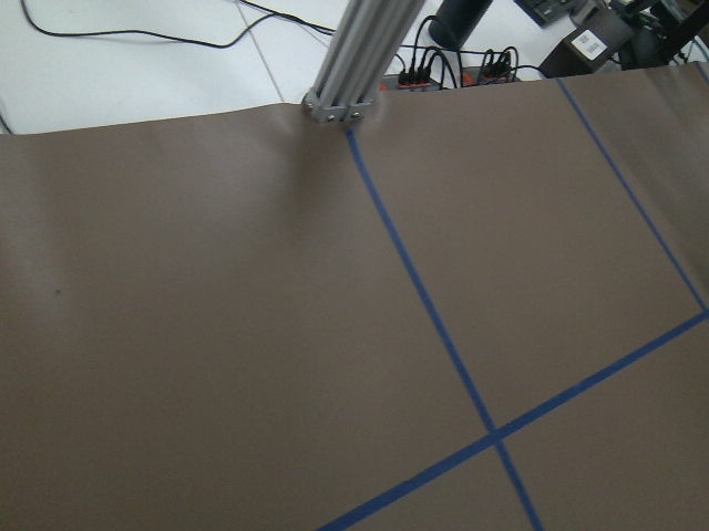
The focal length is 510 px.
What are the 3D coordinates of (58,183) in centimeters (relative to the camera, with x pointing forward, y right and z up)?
(43.4, -25.0, 7.2)

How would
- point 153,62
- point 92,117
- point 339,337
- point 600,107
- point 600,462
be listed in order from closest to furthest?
point 339,337 → point 600,462 → point 92,117 → point 153,62 → point 600,107

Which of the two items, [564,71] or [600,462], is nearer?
[600,462]

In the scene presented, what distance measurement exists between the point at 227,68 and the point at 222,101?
61 mm

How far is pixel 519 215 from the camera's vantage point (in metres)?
0.622

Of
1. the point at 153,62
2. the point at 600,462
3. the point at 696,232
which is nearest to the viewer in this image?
the point at 600,462

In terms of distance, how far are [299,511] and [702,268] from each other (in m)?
0.642

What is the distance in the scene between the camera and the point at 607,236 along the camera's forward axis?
0.665 m

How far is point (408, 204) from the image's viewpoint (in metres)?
0.566

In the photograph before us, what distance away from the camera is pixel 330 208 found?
1.723 ft

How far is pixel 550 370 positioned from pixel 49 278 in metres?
0.473

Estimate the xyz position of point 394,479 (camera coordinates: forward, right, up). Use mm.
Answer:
(427, 34, -176)

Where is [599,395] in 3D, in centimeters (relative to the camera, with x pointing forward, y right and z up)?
(54.5, 26.0, -13.6)

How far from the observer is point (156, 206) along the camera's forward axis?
45.7 cm

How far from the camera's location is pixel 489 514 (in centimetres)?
44.4

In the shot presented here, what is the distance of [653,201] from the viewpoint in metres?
0.736

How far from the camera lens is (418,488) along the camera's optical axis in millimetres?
431

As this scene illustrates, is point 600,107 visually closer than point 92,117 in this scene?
No

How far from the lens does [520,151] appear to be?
0.677 metres

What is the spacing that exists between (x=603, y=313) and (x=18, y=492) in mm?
584

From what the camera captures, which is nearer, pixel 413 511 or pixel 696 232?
pixel 413 511

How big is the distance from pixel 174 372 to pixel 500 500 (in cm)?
30.1

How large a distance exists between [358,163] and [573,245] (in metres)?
0.288
